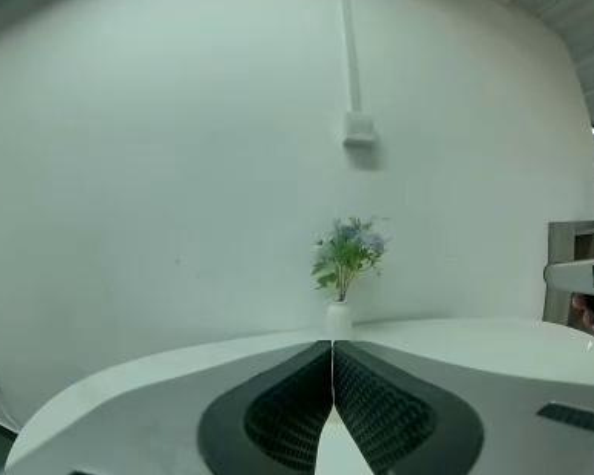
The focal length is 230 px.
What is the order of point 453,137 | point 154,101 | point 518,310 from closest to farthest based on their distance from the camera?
point 154,101, point 453,137, point 518,310

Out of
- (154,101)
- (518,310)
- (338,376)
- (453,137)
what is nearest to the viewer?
(338,376)

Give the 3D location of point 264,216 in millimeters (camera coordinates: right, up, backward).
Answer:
(-85, 54, -606)

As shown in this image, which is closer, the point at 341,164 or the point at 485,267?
the point at 341,164

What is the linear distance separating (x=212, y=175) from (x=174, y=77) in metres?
0.334

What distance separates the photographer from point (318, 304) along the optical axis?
627mm

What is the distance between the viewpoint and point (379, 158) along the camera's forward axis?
0.625m

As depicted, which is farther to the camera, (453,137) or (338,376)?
(453,137)

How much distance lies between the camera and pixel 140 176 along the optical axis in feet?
1.873

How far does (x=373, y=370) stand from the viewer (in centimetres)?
7.6

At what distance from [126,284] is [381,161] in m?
0.803

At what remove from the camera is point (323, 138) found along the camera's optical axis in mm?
608

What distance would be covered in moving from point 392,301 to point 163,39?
1.090 metres

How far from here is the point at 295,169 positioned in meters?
0.607

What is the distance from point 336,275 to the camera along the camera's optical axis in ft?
1.721

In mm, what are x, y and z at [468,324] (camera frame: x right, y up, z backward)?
(472, -250, -523)

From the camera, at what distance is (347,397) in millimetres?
91

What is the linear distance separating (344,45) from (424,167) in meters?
0.475

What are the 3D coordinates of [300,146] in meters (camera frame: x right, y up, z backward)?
(0.005, 0.249, -0.604)

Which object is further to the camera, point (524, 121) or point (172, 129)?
point (524, 121)

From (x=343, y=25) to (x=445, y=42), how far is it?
43.7 centimetres

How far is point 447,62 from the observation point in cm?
62.8

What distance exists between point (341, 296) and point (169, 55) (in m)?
0.844
